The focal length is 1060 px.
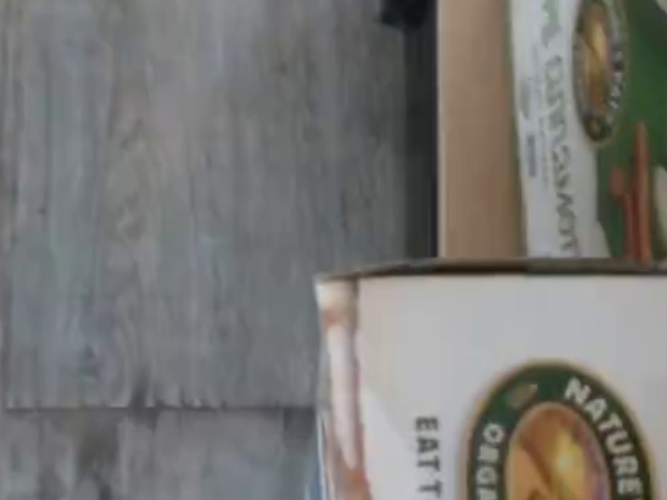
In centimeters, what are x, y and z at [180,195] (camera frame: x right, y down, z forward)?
(-6.5, -2.3, 45.0)

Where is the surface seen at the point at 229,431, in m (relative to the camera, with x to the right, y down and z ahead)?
(-0.042, 0.074, 0.431)

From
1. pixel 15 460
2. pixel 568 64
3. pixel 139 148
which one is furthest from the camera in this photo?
pixel 139 148

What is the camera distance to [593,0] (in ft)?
1.012

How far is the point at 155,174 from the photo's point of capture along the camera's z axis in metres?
0.451

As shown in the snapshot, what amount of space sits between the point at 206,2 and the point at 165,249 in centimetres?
11.1

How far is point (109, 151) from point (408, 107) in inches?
5.03

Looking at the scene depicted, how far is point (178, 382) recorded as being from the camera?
0.433 meters

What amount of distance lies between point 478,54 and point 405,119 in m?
0.080

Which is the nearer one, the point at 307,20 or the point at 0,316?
the point at 0,316

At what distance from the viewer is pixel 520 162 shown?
375 mm

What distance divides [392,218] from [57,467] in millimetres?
171

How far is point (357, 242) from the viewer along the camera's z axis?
0.456 m

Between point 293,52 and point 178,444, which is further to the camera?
point 293,52

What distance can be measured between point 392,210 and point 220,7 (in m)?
0.116

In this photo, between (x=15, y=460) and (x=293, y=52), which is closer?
(x=15, y=460)

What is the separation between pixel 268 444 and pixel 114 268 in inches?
3.78

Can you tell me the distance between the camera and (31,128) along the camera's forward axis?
1.472 feet

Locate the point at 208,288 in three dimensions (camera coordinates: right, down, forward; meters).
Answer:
(-0.052, 0.016, 0.443)

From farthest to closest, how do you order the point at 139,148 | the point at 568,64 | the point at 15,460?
the point at 139,148
the point at 15,460
the point at 568,64

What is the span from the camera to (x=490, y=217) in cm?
38.1

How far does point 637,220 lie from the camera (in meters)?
0.283

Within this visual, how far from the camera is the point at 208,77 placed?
1.520ft
